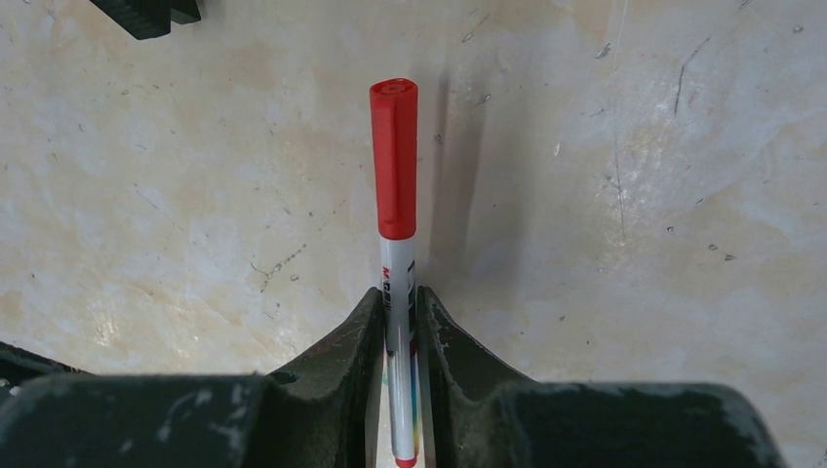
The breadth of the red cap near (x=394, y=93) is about 1.1 cm.
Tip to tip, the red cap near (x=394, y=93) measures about 4.3 cm.
